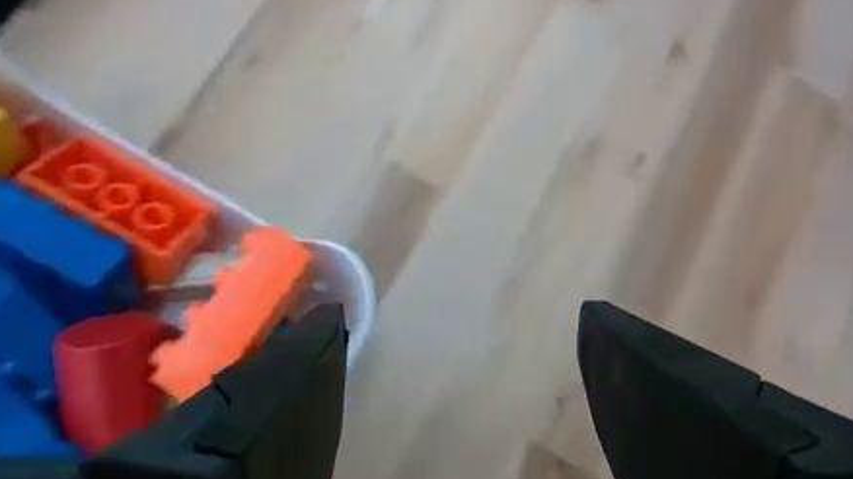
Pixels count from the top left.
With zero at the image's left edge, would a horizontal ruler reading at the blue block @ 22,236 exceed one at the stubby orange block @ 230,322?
no
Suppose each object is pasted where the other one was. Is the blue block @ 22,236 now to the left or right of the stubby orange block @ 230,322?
right
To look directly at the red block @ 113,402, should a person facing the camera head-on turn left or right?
right
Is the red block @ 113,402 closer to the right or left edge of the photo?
left
